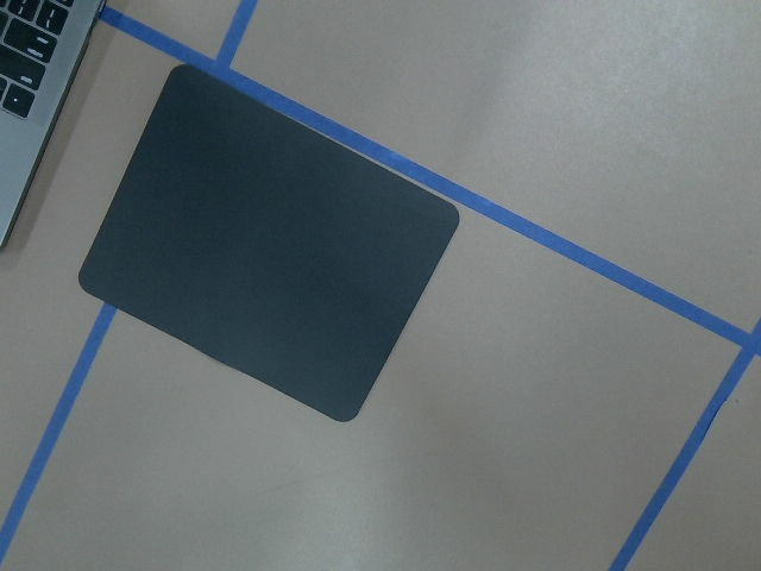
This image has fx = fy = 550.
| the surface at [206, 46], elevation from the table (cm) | 0.0 |
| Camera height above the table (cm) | 36.3 |
